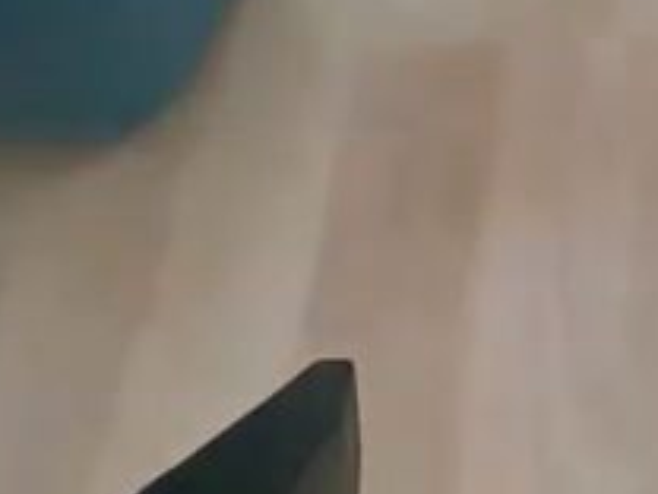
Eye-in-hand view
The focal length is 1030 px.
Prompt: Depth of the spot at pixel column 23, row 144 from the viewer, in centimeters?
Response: 34

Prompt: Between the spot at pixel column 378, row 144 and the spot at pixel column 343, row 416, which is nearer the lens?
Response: spot at pixel column 343, row 416

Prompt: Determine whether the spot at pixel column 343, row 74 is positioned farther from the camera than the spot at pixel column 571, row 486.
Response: Yes.

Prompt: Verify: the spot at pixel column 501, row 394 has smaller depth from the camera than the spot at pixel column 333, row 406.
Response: No.

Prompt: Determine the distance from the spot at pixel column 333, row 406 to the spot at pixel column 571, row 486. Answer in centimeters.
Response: 17

